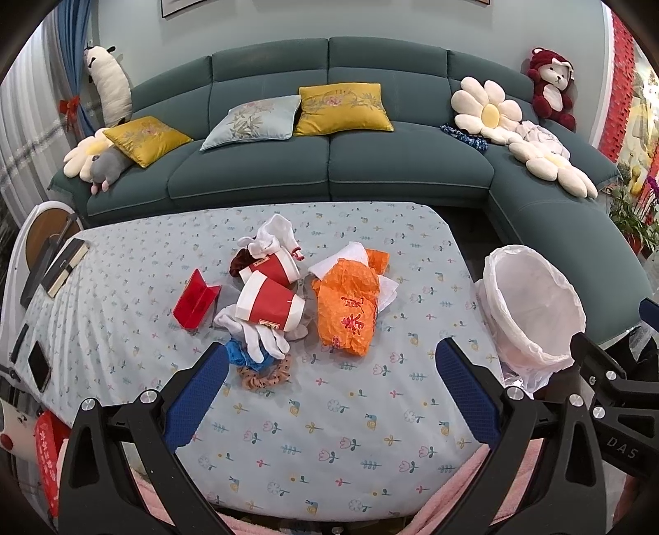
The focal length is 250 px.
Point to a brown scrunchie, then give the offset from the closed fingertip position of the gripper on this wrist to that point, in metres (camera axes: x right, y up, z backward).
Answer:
(264, 381), offset (-0.083, -0.109, -0.160)

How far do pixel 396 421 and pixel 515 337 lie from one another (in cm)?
21.4

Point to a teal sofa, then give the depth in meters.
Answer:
(330, 164), 0.888 meters

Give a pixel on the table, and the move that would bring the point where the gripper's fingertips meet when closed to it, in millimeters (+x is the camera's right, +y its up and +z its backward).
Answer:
(330, 411), offset (0, -144, -149)

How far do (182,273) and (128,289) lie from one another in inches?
5.81

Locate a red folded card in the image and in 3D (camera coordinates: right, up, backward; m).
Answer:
(196, 302), at (-0.230, -0.060, -0.390)

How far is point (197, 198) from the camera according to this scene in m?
0.923

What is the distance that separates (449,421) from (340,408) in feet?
0.472

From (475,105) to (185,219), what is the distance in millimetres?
1496

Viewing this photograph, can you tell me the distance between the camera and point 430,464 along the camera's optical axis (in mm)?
221

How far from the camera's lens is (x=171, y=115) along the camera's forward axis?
114.2 cm

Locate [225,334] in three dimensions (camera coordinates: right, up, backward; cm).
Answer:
(-16.1, -10.2, -35.5)

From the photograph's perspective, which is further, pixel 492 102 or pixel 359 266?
pixel 492 102

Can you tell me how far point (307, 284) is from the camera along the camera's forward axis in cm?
41.7

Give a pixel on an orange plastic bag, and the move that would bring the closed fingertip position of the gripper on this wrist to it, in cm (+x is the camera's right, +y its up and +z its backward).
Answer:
[348, 312], offset (2.4, -2.5, -20.0)

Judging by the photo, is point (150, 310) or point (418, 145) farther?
point (418, 145)

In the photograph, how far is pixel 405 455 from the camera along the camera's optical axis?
0.765 ft

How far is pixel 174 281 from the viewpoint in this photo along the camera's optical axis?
428mm

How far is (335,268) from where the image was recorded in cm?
35.1

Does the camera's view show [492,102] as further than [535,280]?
Yes

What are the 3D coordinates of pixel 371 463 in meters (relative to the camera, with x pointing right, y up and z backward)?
(0.048, -0.230, -0.231)

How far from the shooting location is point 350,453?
0.241 m
